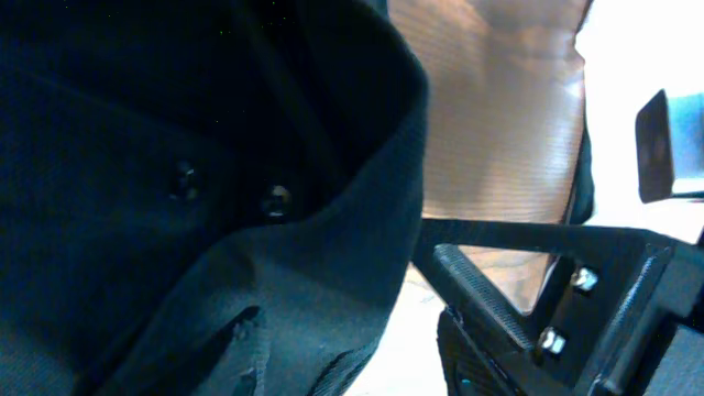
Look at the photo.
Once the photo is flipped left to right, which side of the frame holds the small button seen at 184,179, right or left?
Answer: right
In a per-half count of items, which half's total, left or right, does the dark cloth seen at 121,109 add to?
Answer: left
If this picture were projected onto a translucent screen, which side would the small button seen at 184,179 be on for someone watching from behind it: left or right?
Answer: right
